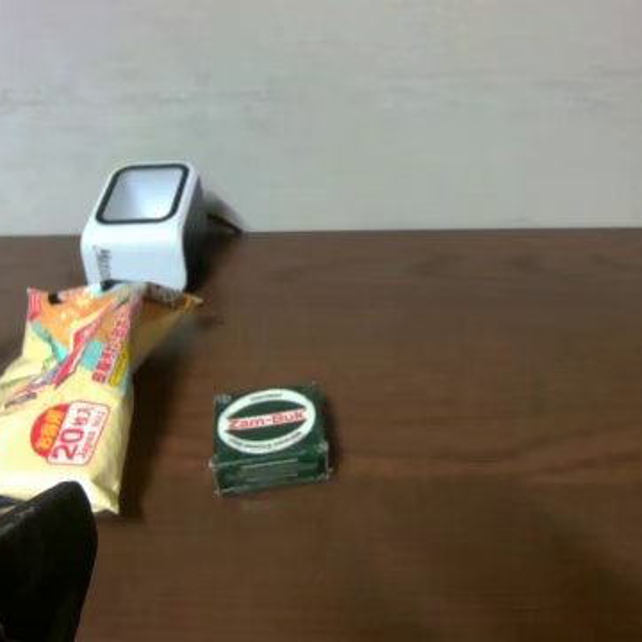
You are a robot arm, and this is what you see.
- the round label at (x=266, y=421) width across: 2.2 in
